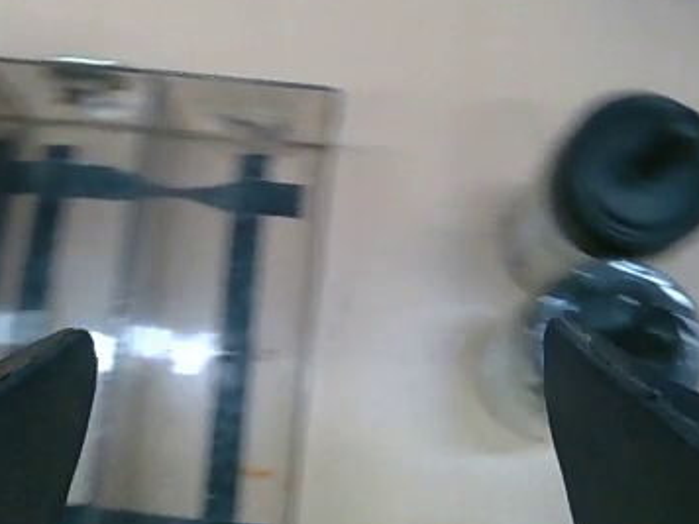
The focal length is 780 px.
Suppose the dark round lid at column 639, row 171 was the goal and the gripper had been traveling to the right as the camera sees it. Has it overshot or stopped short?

stopped short

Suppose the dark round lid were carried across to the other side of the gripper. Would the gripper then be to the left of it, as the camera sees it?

no

